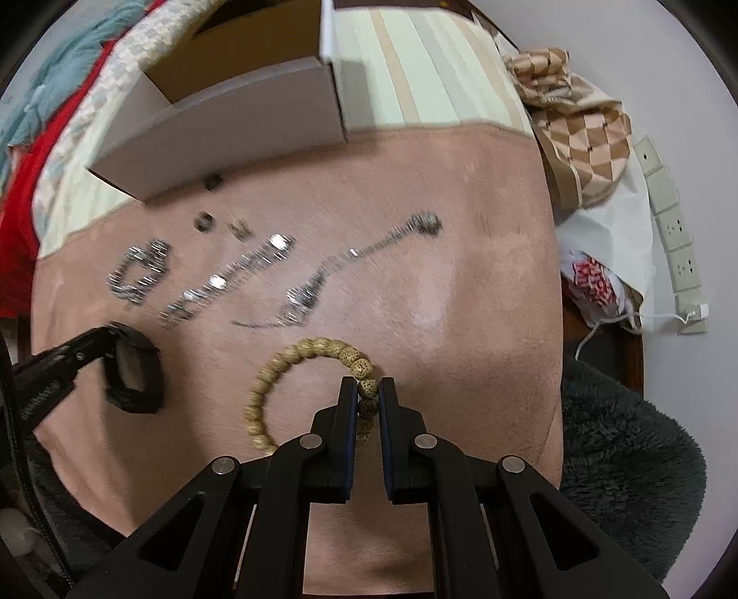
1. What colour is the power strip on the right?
White
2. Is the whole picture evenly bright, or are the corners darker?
The far corners of the picture look darker than the middle.
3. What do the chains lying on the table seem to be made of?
Silvery metal
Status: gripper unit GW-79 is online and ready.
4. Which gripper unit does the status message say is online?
GW-79
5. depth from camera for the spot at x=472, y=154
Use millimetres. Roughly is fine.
155
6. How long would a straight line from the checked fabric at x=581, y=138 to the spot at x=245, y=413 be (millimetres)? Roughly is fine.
717
